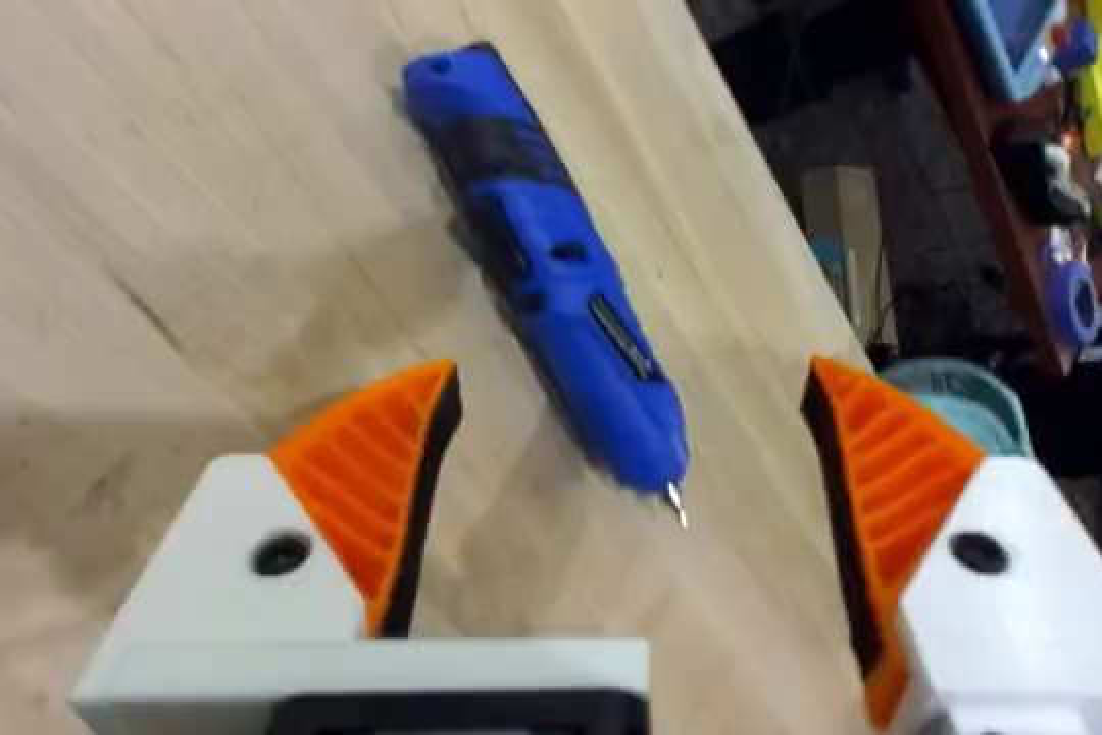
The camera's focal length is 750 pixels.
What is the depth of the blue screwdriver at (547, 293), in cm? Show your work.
Physical span ≈ 3.3 cm
Endpoints: (508, 313), (612, 261)
Span in pixels = √((612 - 508)² + (313 - 261)²) = 116 px
Distance from the camera = focal length · physical span / span in pixels = 750 · 3.3 / 116 = 21.3 cm
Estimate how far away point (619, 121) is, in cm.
23.7
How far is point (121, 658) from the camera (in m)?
0.101
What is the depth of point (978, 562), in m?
0.125
